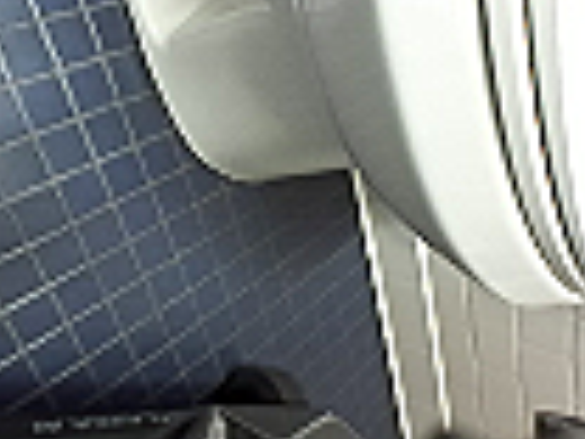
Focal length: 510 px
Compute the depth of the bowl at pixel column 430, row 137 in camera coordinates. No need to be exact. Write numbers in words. Twelve inches.
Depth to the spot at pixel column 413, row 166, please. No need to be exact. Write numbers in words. Thirteen inches.
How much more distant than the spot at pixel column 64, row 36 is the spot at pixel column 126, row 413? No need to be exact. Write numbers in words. Three inches.
